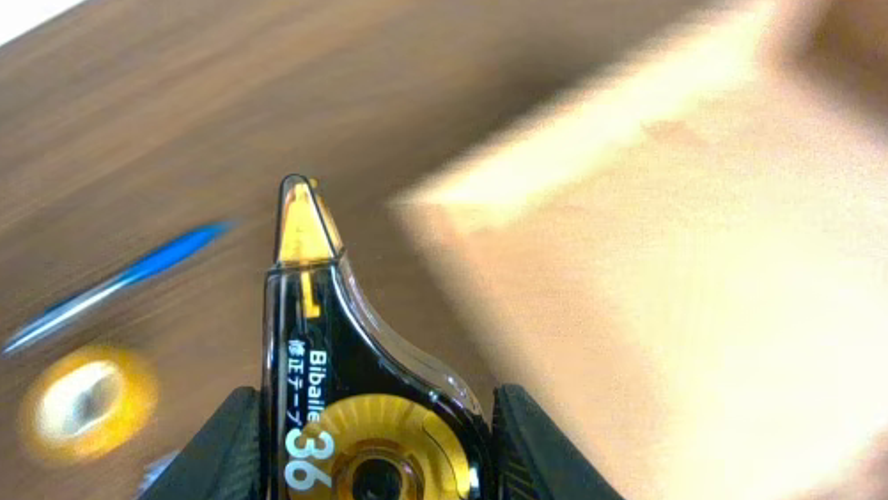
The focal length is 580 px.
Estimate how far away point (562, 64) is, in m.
0.34
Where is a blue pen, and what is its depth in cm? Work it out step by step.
Location: (197, 238)
Edge pixels: (5, 347), (226, 224)
Size in pixels = √((226 − 5)² + (347 − 224)²) = 253 px
True size ≈ 15.1 cm
Distance = focal length × true size / size in pixels = 580 × 15.1 / 253 = 34.6 cm
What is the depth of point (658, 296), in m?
0.21
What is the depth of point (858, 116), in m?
0.22
